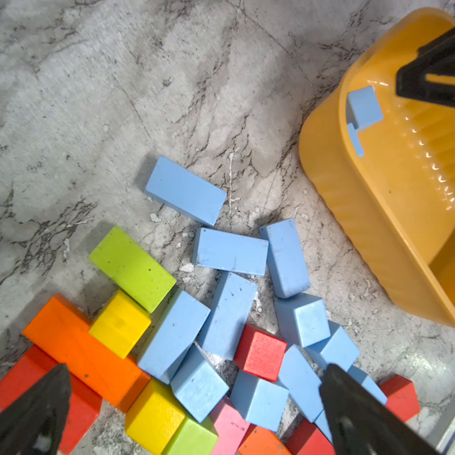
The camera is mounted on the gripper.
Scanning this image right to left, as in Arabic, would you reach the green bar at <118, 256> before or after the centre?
after
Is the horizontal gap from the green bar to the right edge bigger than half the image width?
yes
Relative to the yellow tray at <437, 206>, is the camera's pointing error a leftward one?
yes
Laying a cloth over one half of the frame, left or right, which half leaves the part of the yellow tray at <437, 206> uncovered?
left
